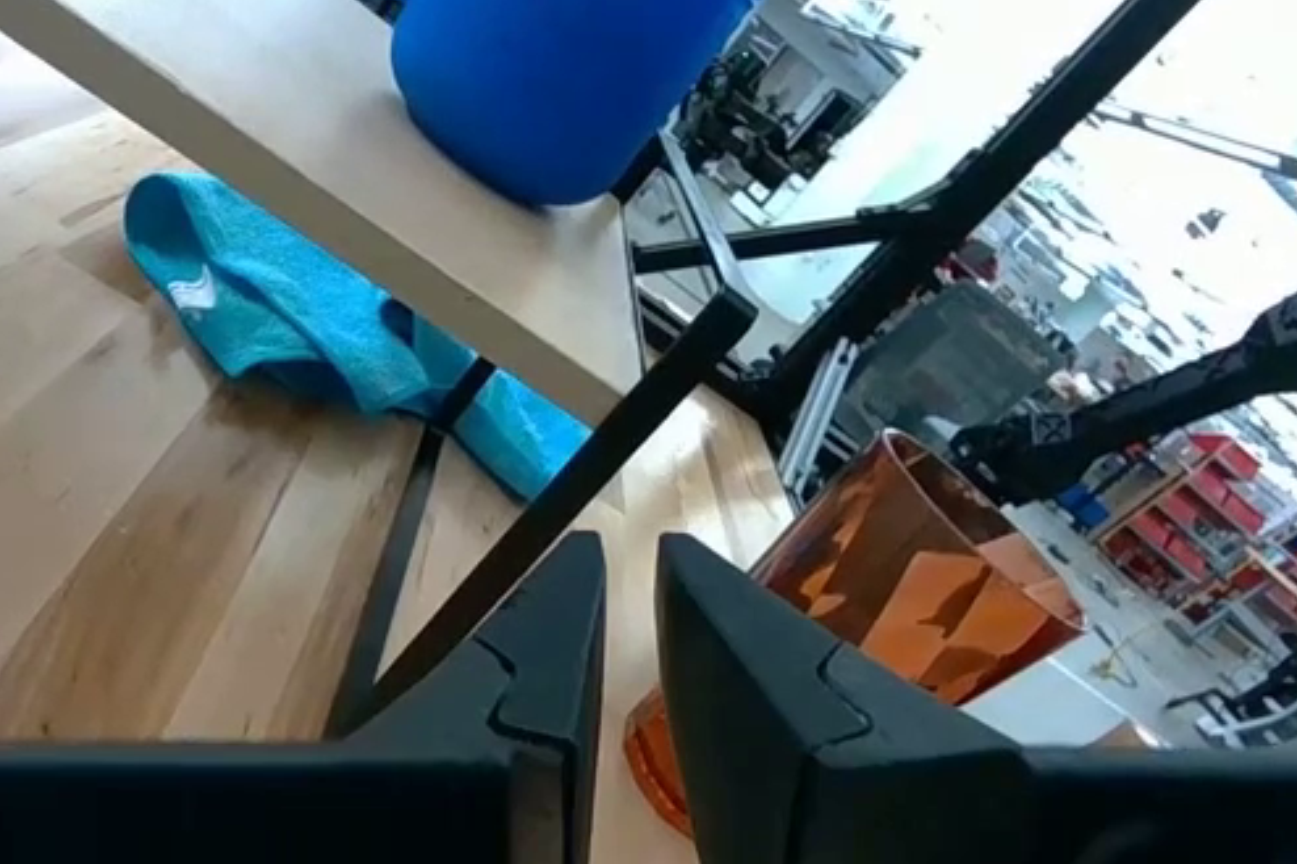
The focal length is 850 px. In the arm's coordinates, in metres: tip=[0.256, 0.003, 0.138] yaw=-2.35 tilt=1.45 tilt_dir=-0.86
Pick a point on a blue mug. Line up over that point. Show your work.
Blue mug: pixel (555, 43)
Spot straight below the gripper: below the picture
Gap right in the picture: about -0.041 m
Gap up in the picture: about 0.154 m
Picture right, in the arm's axes = (cos(yaw), sin(yaw)) = (cos(-2.35), sin(-2.35)) = (-0.703, -0.711)
Picture up, in the arm's axes = (-sin(yaw), cos(yaw)) = (0.711, -0.703)
Move = gap right * picture right + gap up * picture up = -0.041 * (-0.703, -0.711) + 0.154 * (0.711, -0.703) = (0.138, -0.079) m
Target = tip + move = (0.256, 0.003) + (0.138, -0.079) = (0.394, -0.076) m
Distance to move = sqrt(0.138^2 + (-0.079)^2) = 0.159 m
Already lined up (within 0.02 m)? 0.159 >= 0.02, so no
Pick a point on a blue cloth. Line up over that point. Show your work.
Blue cloth: pixel (287, 316)
Spot straight below the gripper: below the picture
Gap right in the picture: about -0.068 m
Gap up in the picture: about 0.257 m
Picture right, in the arm's axes = (cos(yaw), sin(yaw)) = (cos(-2.35), sin(-2.35)) = (-0.703, -0.711)
Picture up, in the arm's axes = (-sin(yaw), cos(yaw)) = (0.711, -0.703)
Move = gap right * picture right + gap up * picture up = -0.068 * (-0.703, -0.711) + 0.257 * (0.711, -0.703) = (0.231, -0.132) m
Target = tip + move = (0.256, 0.003) + (0.231, -0.132) = (0.487, -0.129) m
Distance to move = sqrt(0.231^2 + (-0.132)^2) = 0.266 m
Already lined up (within 0.02 m)? 0.266 >= 0.02, so no
